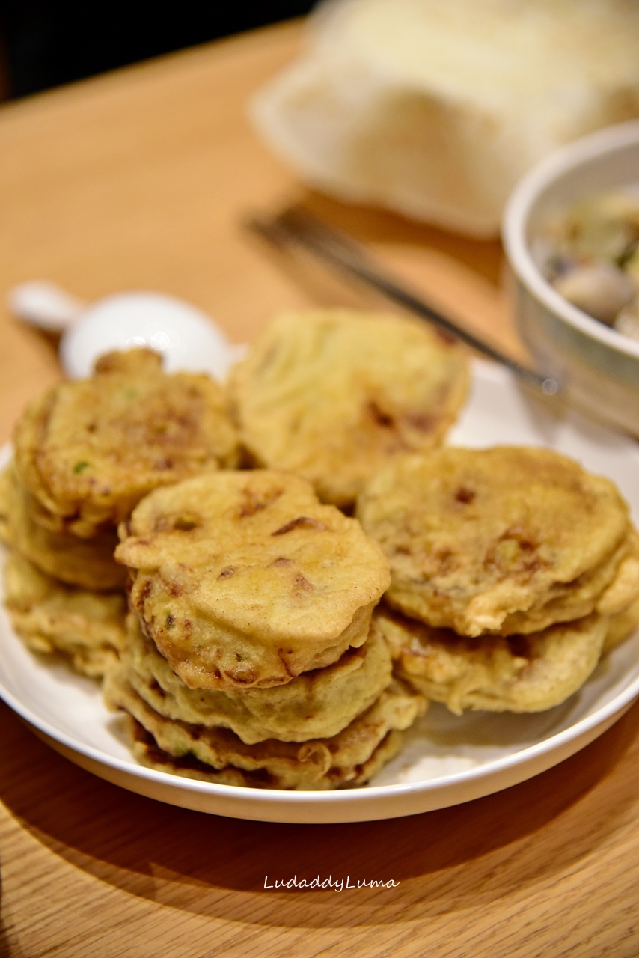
Query: Is the stacked fritter pile near 255,636's width under 0.03 metres? Return a boolean.
Result: false
Query: Let me check the distance from the stacked fritter pile near 255,636 to the fried lotus root fritter near 268,754. Give it in m.
Result: approx. 0.031 metres
Query: Edge to edge, how wide is the metal chopstick near 379,281 in m?
Result: approx. 0.007 metres
Query: Depth reading at the white ceramic spoon near 126,328 in m?
Result: approx. 0.423 metres
Query: Seen from the camera, which is farther off, the stacked fritter pile near 255,636 or the metal chopstick near 379,281?
Result: the metal chopstick
Query: How far is the fried lotus root fritter near 268,754 from me, looking through this camera in m?
Result: approx. 0.298 metres
Query: Now find how far the metal chopstick near 379,281 is from the white ceramic spoon near 126,328. Give it in m.
Result: approx. 0.096 metres
